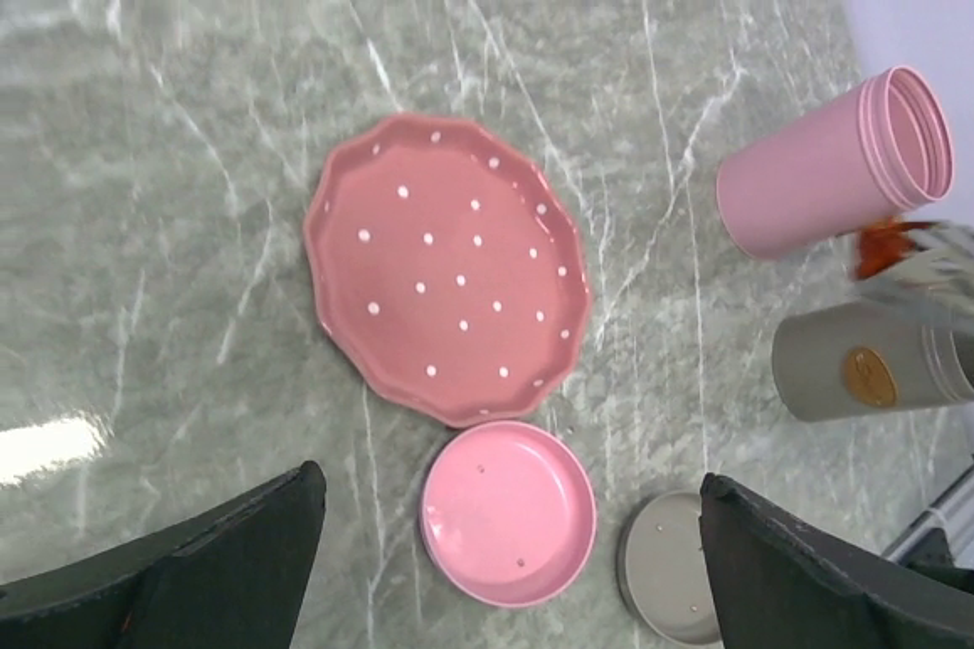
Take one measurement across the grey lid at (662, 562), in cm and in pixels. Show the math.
Real size ~ 10.3 cm
Opposite edges: (654, 500), (674, 641)
Apparent size = sqrt((674 - 654)**2 + (641 - 500)**2) = 142 px
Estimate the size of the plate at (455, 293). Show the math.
Real size ~ 19.4 cm
Opposite edges: (417, 114), (477, 423)
Apparent size = sqrt((477 - 417)**2 + (423 - 114)**2) = 315 px
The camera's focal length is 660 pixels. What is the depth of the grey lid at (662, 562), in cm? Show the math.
Distance from the camera = focal length * real size / apparent size = 660 * 10.3 / 142 = 47.9 cm
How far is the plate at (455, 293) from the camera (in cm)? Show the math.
Distance from the camera = focal length * real size / apparent size = 660 * 19.4 / 315 = 40.6 cm
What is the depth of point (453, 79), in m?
0.448
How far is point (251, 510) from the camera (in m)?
0.114
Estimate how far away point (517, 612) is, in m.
0.427
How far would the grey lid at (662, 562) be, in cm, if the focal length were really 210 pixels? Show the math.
Distance from the camera = focal length * real size / apparent size = 210 * 10.3 / 142 = 15.2 cm
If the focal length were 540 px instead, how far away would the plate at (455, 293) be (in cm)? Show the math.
Distance from the camera = focal length * real size / apparent size = 540 * 19.4 / 315 = 33.3 cm
